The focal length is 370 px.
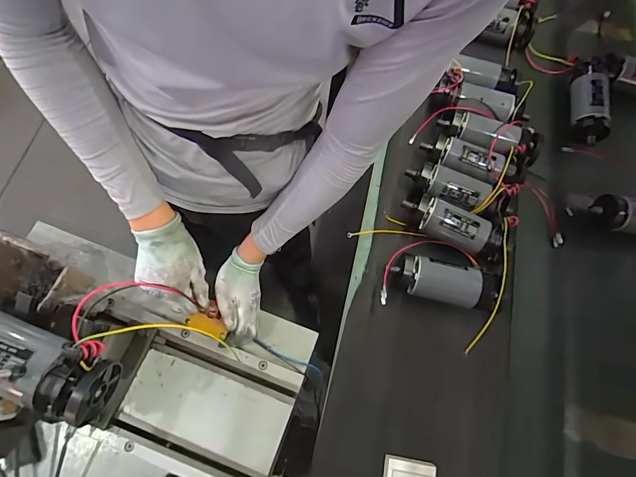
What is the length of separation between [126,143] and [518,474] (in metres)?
0.824

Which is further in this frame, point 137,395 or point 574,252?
point 574,252

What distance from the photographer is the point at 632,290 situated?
2.540ft

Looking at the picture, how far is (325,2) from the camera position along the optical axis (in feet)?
0.828

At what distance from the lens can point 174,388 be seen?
620 mm

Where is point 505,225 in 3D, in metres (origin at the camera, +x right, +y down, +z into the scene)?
(0.364, -0.025, 0.717)

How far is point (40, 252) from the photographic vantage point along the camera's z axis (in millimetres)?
568

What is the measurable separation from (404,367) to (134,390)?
0.484 metres

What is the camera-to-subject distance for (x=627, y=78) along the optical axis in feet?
2.719

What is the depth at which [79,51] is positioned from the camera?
1.278 feet

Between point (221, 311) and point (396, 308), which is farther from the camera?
point (396, 308)

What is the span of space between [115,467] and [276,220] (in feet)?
1.582

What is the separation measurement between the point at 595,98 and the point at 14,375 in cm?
113.2

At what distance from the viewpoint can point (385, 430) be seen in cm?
67.7

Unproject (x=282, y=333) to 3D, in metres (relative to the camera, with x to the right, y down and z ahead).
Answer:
(-0.066, 0.176, 0.685)

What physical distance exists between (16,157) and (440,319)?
67.20 inches

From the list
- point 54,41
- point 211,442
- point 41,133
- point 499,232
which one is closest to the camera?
point 54,41

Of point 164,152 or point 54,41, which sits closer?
point 54,41

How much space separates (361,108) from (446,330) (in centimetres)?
55.9

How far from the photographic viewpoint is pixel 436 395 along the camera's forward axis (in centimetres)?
74.5

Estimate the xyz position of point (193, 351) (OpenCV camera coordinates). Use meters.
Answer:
(-0.216, 0.197, 0.643)

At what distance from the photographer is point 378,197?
2.674 ft

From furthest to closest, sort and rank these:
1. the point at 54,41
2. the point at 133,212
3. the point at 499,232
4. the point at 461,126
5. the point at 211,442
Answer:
the point at 461,126 > the point at 499,232 > the point at 211,442 > the point at 133,212 > the point at 54,41
